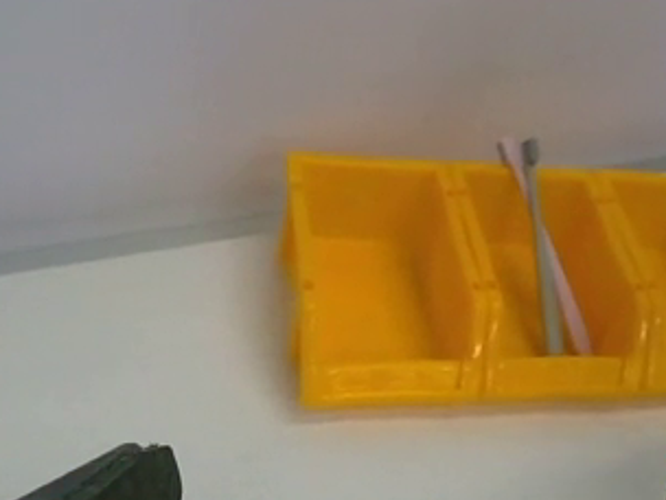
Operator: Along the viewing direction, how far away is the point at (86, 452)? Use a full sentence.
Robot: In camera coordinates, the point at (86, 452) has a depth of 52.2 centimetres.
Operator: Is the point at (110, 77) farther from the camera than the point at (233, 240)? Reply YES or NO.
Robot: NO
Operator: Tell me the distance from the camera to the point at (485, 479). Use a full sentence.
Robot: The point at (485, 479) appears at a camera distance of 54.7 centimetres.
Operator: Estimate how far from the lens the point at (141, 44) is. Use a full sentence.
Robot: In this image, the depth of the point at (141, 44) is roughly 56.1 centimetres.
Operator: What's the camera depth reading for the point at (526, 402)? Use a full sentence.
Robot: The camera sees the point at (526, 402) at a depth of 59.6 centimetres.
